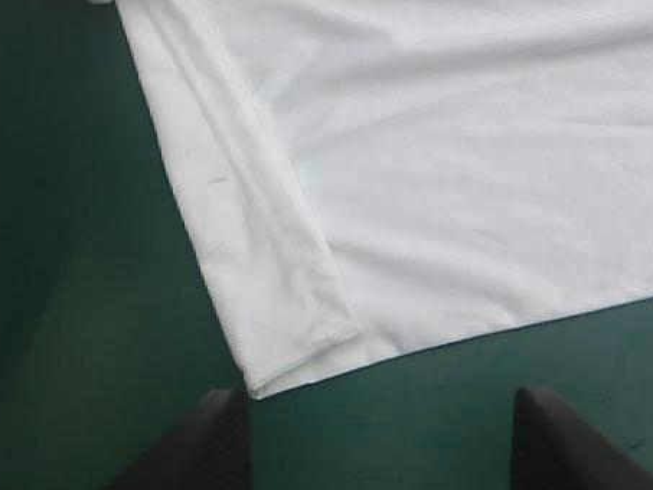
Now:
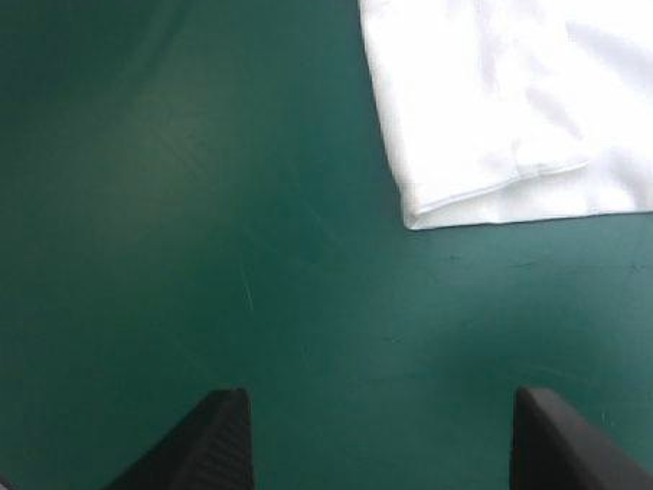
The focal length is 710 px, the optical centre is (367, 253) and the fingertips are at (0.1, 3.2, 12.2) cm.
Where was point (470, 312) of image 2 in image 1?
[308, 448]
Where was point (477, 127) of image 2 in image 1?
[285, 321]
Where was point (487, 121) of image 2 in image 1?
[291, 316]
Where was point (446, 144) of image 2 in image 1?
[267, 337]
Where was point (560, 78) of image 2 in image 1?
[331, 279]
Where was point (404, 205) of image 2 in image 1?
[247, 384]
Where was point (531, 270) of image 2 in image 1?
[342, 409]
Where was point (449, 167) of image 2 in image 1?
[271, 352]
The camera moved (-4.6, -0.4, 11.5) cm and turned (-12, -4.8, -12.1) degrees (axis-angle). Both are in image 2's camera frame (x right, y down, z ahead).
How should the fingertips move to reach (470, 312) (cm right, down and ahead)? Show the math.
In image 1: (308, 448)
Lens distortion: small
Without the rotation = (308, 448) rotated by (12, 4.8, 12.1) degrees = (346, 285)
Disparity in x = 346 - 470 = -124 px
Pixels from centre = 346 - 367 = -21 px
Depth = (focal length * move right - pixels from centre * move ahead) / disparity = (710 * (-4.6) - (-21) * 11.5) / (-124) = (-3266 - (-241.5)) / (-124) = -3024.5 / (-124) = 24.4 cm
Right of the camera = (x - centre x) * depth / focal length = (470 - 367) * 24.4 / 710 = 3.5 cm
Down from the camera = (y - centre y) * depth / focal length = (312 - 253) * 24.4 / 710 = 2.0 cm
Offset = (right, down, depth) - fingertips = (3.5, 2.0, 24.4) - (0.1, 3.2, 12.2) = (3.4, -1.2, 12.2) cm
Between the fingers? no
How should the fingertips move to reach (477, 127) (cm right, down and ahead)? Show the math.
In image 1: (285, 321)
Lens distortion: small
Without the rotation = (285, 321) rotated by (12, 4.8, 12.1) degrees = (348, 160)
Disparity in x = 348 - 477 = -129 px
Pixels from centre = 348 - 367 = -19 px
Depth = (focal length * move right - pixels from centre * move ahead) / disparity = (710 * (-4.6) - (-19) * 11.5) / (-129) = (-3266 - (-218.5)) / (-129) = -3047.5 / (-129) = 23.6 cm
Right of the camera = (x - centre x) * depth / focal length = (477 - 367) * 23.6 / 710 = 3.7 cm
Down from the camera = (y - centre y) * depth / focal length = (127 - 253) * 23.6 / 710 = -4.2 cm
Offset = (right, down, depth) - fingertips = (3.7, -4.2, 23.6) - (0.1, 3.2, 12.2) = (3.6, -7.4, 11.4) cm
Between the fingers? no
